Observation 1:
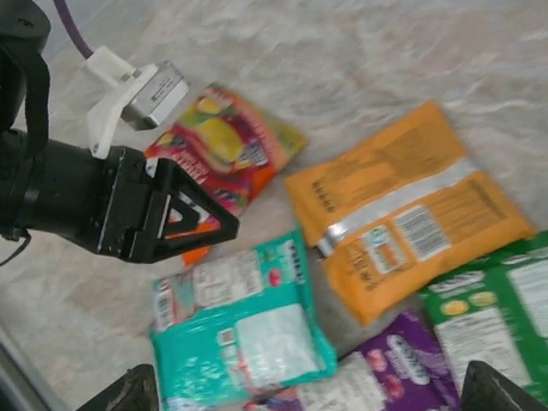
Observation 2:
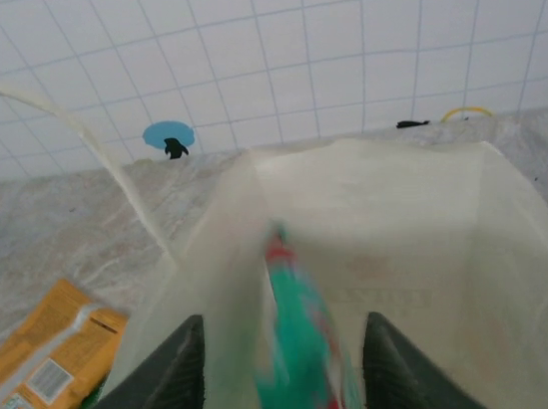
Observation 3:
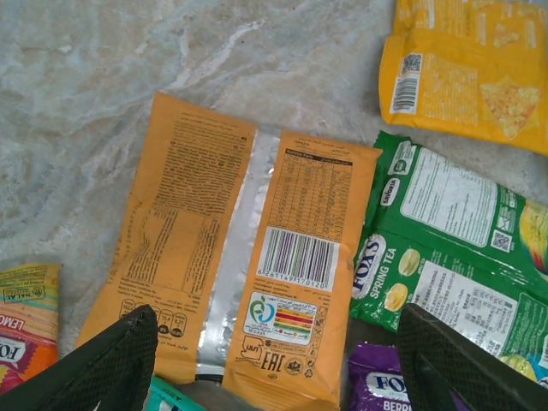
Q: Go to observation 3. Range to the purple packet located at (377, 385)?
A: I'd estimate 7.9 inches.
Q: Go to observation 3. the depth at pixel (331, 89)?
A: Looks like 10.1 inches.
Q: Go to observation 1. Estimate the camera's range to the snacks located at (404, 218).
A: Maybe 15.4 inches.
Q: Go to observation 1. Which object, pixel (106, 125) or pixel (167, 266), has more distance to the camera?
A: The farther one is pixel (167, 266).
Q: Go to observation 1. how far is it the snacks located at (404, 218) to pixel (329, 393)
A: That's roughly 6.1 inches.
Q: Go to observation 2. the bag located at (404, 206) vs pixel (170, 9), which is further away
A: Pixel (170, 9) is deeper.
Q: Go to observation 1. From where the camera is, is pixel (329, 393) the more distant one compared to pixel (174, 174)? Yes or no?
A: Yes.
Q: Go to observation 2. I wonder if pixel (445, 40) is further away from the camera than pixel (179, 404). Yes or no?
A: Yes.
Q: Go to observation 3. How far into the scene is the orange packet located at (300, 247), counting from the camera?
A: Around 7.8 inches.
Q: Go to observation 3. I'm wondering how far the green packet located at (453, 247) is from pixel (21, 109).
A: 12.1 inches or so.
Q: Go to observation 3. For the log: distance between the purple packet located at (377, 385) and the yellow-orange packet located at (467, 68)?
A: I get 9.0 inches.
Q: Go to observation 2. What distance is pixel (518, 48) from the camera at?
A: Depth: 19.8 inches.
